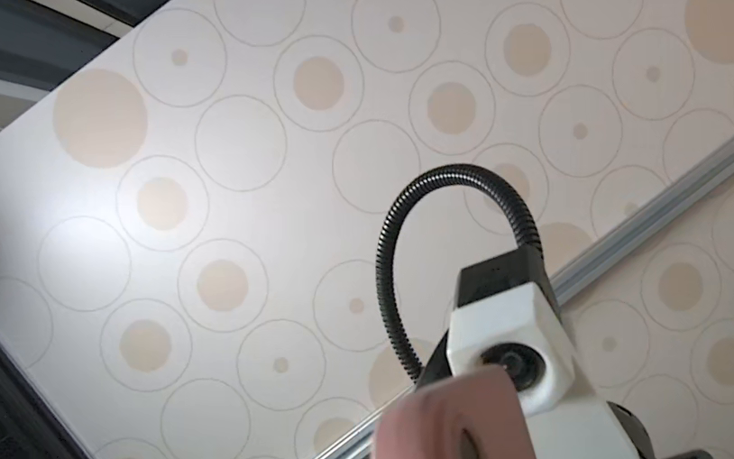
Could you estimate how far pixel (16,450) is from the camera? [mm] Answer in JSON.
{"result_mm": 941}
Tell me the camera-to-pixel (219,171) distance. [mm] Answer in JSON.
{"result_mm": 762}
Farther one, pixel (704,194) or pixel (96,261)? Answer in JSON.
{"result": "pixel (96,261)"}
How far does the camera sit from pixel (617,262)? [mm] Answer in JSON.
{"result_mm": 682}
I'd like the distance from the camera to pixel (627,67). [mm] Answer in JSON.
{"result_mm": 685}
